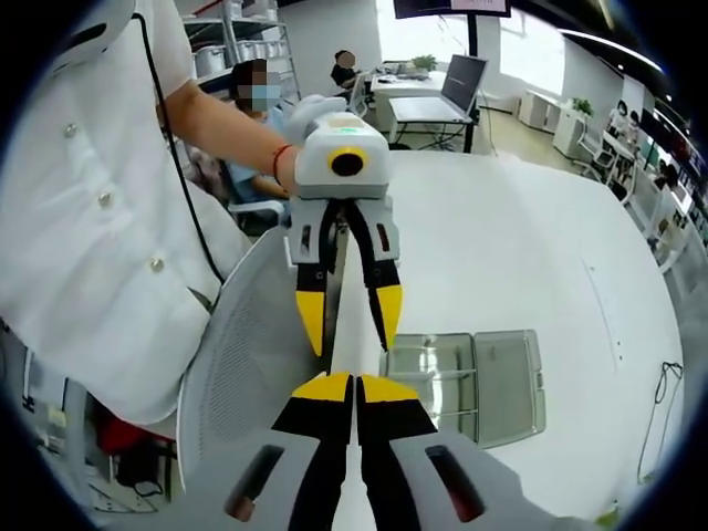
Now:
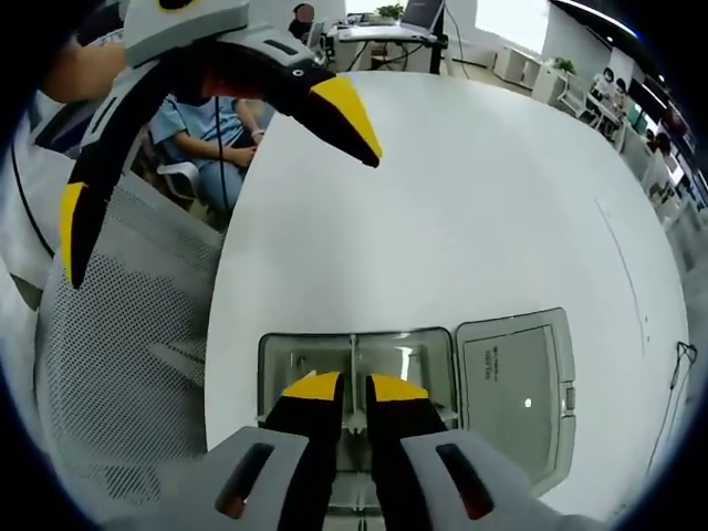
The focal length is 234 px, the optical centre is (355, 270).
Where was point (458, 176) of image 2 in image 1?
[481, 252]
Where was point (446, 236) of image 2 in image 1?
[471, 291]
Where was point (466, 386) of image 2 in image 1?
[479, 364]
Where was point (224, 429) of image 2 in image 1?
hidden
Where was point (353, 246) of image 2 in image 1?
[422, 296]
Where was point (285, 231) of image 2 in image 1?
hidden
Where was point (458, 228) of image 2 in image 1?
[478, 287]
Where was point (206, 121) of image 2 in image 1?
hidden
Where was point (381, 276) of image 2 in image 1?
[437, 312]
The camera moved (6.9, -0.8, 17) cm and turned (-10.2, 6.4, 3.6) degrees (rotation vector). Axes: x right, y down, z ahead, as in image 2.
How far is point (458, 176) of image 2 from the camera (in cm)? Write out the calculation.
Same point in image 1: (481, 252)
Lens distortion: too large to triangulate
Estimated depth ≈ 24.1 cm
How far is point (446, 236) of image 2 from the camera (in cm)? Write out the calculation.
Same point in image 1: (471, 291)
Lens distortion: too large to triangulate
Estimated depth ≈ 20.6 cm
